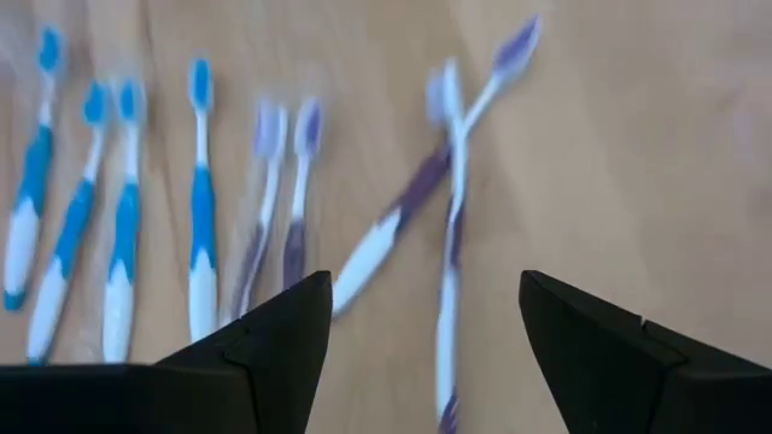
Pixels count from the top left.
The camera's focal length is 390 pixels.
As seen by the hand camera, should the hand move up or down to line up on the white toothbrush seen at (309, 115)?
up
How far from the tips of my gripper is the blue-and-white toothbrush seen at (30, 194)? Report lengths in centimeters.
28.3 cm
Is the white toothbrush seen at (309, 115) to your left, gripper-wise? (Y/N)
Y
